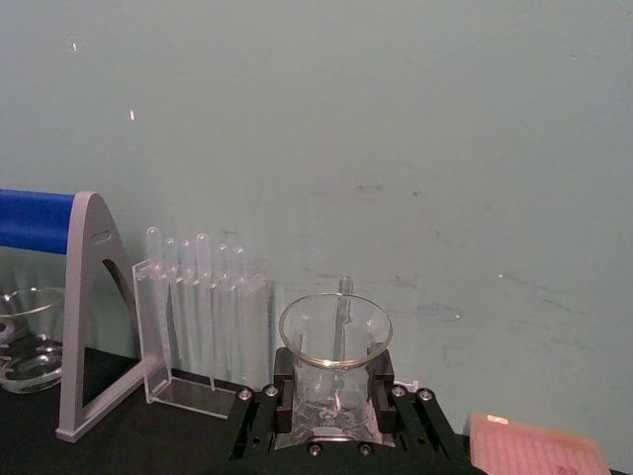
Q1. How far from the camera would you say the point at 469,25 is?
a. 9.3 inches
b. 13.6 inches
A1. b

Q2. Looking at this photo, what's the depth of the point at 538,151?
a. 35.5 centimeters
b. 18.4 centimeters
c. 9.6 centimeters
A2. a

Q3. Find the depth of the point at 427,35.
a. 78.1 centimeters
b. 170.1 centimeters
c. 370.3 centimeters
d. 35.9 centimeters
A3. d

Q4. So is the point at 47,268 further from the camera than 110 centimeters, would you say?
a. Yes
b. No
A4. b

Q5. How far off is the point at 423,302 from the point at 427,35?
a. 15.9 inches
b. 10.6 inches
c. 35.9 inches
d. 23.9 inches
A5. b

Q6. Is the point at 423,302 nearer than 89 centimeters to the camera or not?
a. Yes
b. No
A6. a

